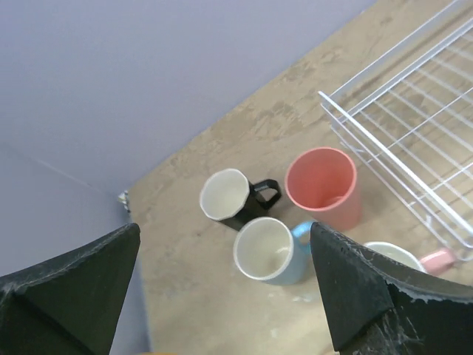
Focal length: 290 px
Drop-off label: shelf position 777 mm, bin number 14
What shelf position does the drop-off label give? 777 mm
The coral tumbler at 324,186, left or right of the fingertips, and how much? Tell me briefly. Should be 13.1 centimeters to the right.
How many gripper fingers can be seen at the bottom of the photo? There are two dark gripper fingers.
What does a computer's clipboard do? It temporarily holds copied or cut data so that it can be pasted elsewhere.
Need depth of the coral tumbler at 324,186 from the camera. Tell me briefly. Roughly 41.6 centimeters.
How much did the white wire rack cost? The photo can't tell us that.
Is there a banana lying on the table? No, there isn't.
